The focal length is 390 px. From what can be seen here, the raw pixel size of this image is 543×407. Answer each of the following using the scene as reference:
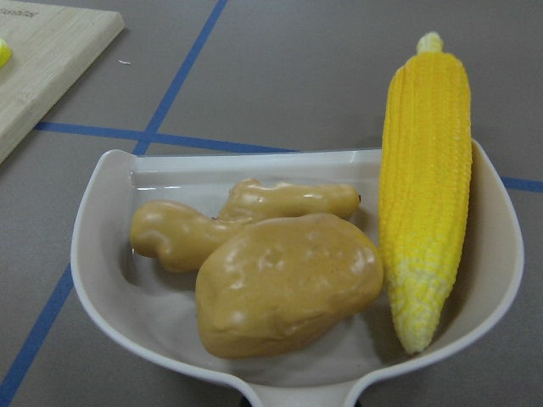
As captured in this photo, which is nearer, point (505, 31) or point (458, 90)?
point (458, 90)

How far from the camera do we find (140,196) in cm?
26.6

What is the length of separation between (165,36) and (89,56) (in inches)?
2.98

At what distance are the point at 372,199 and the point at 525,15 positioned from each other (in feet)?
1.01

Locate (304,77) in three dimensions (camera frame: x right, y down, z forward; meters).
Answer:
(0.028, -0.113, 0.347)

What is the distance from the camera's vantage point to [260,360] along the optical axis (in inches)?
7.83

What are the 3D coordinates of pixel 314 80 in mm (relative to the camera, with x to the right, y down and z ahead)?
(37, -110, 345)

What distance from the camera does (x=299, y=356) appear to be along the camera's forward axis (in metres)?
0.20

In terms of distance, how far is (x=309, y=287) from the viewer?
0.16 m

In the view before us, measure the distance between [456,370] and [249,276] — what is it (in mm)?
120

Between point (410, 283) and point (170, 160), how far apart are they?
17.6 centimetres

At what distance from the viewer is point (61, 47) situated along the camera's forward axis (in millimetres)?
363

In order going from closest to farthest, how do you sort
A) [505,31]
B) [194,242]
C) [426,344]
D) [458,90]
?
1. [426,344]
2. [194,242]
3. [458,90]
4. [505,31]

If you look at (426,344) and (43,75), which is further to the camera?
(43,75)

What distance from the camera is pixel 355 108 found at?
31.9 cm

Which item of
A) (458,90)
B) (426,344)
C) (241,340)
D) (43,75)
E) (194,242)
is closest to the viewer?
(241,340)

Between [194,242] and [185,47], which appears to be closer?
[194,242]

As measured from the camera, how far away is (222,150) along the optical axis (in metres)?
0.30

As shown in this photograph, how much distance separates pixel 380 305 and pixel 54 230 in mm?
211

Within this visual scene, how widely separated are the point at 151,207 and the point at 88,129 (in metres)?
0.14

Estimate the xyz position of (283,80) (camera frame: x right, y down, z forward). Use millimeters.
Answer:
(10, -109, 346)

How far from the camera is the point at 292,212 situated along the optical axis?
0.22 m

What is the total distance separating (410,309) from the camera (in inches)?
7.26
